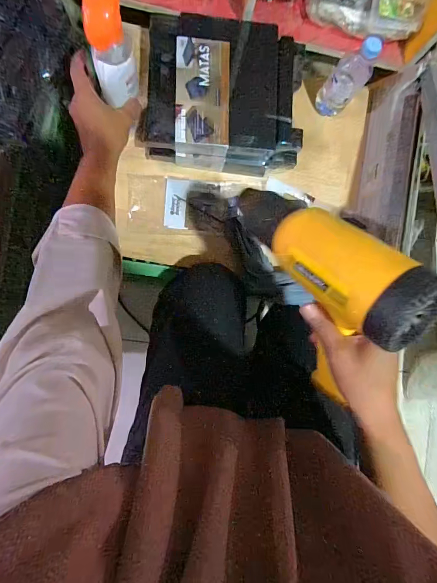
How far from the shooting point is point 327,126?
604mm

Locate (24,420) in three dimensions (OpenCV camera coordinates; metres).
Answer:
(-0.117, 0.078, 0.196)

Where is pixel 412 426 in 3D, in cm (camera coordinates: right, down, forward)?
(60.7, 42.3, 101.1)

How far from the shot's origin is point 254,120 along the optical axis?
1.755 ft

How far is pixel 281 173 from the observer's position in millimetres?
587

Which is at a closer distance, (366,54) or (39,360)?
(39,360)

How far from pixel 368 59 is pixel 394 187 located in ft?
0.628

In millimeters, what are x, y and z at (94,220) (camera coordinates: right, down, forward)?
(-127, -73, 333)

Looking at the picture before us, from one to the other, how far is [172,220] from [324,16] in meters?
0.425

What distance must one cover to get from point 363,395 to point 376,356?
0.037 metres

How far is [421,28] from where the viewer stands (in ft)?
1.761

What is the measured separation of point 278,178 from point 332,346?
0.382 metres

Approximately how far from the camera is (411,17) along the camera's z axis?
53.4cm

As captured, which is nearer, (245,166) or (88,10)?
(88,10)

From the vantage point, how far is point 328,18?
0.541 m

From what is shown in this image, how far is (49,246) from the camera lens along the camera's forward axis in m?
0.304

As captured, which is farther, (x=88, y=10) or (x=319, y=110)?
(x=319, y=110)

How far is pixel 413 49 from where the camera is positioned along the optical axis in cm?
55.1

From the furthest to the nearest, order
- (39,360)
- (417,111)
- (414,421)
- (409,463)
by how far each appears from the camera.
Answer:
(414,421), (417,111), (409,463), (39,360)

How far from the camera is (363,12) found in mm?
537

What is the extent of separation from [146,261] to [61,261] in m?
0.274

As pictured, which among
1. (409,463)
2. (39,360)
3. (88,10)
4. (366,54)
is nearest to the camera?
(39,360)

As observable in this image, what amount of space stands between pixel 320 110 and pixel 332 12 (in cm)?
14.3
